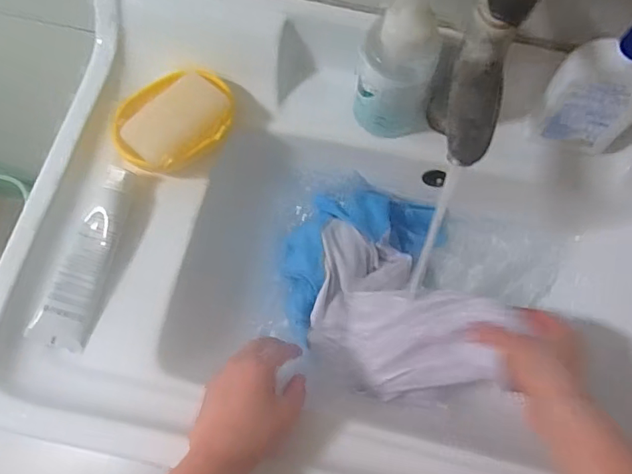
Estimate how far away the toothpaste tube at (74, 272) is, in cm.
50.0
